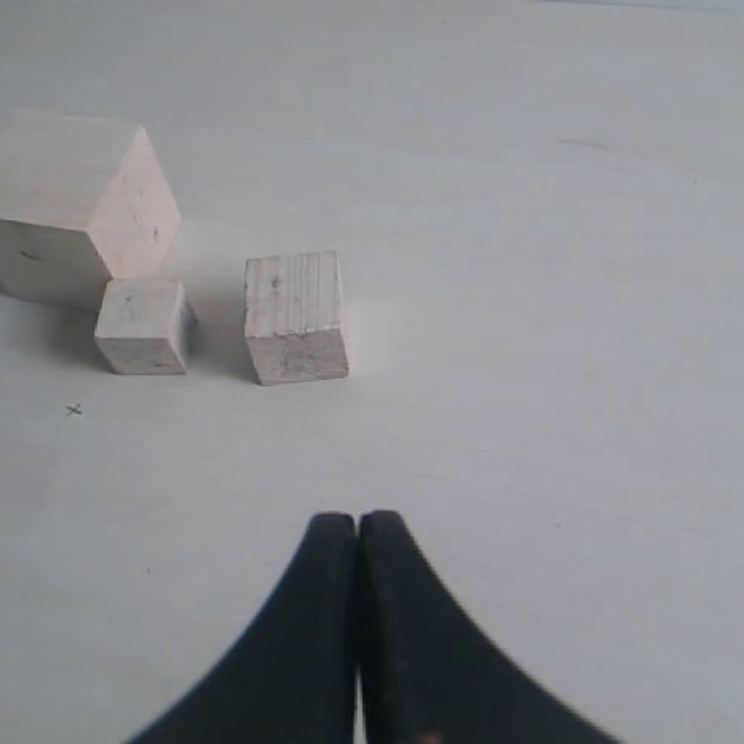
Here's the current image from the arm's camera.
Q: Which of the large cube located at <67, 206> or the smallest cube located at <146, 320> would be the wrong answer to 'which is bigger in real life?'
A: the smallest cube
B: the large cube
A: A
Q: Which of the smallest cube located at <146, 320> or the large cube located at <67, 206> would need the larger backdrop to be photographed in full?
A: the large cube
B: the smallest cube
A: A
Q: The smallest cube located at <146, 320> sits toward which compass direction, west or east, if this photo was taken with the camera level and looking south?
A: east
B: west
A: A
